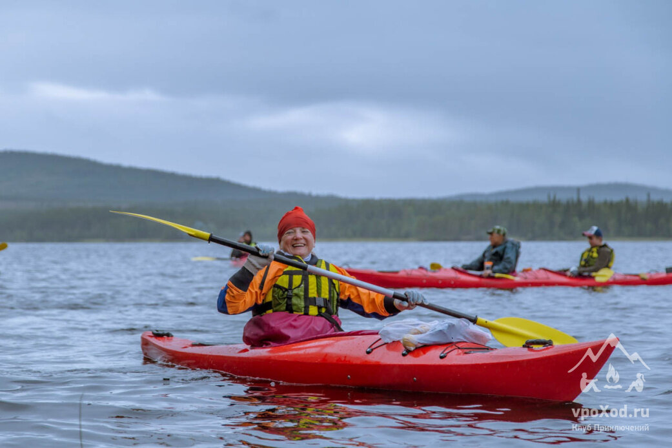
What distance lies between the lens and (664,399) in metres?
5.85

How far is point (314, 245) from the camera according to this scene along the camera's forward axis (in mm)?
6680

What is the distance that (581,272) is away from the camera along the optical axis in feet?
55.8

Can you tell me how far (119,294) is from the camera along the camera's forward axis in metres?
17.6

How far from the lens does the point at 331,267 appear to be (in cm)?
675

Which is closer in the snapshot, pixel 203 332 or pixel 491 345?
pixel 491 345

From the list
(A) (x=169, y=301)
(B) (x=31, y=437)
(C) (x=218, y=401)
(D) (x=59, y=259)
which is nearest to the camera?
(B) (x=31, y=437)

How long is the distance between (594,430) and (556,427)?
0.80 ft

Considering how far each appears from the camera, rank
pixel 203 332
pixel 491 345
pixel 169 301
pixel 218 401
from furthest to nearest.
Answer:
pixel 169 301, pixel 203 332, pixel 491 345, pixel 218 401

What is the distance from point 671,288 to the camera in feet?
57.8

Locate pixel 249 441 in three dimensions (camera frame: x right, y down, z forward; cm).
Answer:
(-54, 137, 471)

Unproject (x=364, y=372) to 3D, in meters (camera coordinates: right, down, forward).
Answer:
(0.23, 1.21, 6.11)

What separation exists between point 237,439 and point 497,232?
12185mm

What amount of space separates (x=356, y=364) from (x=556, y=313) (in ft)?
23.7

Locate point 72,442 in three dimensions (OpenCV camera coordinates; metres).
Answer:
(-1.67, 1.39, 4.77)

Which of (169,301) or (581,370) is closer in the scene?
(581,370)

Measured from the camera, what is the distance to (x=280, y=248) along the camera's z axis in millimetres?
6629

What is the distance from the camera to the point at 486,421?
16.9 feet

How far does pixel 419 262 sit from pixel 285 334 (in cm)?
3737

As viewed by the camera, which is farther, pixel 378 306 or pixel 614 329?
pixel 614 329

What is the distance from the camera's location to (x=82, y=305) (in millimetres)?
14336

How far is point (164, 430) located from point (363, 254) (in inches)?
2260

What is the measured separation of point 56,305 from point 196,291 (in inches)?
179
